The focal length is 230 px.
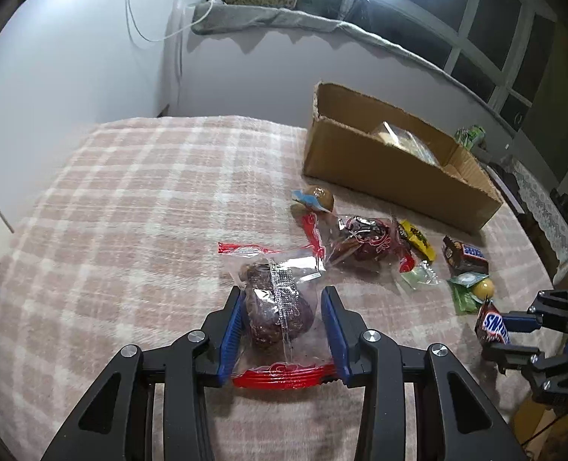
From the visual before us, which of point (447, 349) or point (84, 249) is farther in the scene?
point (84, 249)

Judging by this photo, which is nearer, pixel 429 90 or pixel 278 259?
pixel 278 259

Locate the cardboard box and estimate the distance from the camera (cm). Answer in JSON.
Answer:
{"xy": [394, 159], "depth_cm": 18.4}

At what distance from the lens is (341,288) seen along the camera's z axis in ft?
0.499

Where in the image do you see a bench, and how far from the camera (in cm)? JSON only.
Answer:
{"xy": [119, 208], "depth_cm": 15.6}

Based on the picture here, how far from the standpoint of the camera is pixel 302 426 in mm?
90

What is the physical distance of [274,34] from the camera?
0.474m

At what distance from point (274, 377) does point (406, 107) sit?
0.887 m

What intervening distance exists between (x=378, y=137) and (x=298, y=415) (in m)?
0.296

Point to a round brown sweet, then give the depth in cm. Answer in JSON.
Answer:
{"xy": [319, 198], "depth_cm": 16.9}

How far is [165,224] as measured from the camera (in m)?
0.157

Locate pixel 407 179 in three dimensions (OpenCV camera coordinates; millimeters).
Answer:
(119, -49, 198)

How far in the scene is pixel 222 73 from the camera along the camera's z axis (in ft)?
1.812

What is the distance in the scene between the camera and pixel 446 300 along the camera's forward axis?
0.526ft

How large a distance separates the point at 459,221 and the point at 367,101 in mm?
214

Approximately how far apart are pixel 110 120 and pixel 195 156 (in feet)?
0.888

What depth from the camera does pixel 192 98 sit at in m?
0.600

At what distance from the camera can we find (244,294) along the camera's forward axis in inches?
4.24

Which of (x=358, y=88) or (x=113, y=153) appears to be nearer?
(x=113, y=153)

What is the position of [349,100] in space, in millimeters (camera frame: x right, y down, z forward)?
(96, -194, 296)
